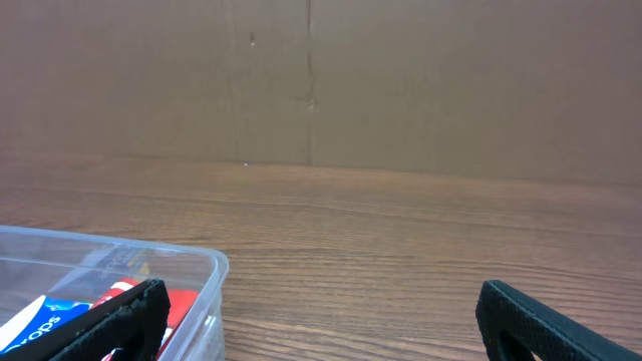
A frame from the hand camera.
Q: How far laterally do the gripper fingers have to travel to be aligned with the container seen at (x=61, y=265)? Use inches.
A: Something like 9.0 in left.
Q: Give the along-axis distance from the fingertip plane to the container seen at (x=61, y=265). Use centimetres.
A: Looks like 15.5 cm.
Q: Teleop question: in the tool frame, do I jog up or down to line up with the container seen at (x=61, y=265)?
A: You'd move down.
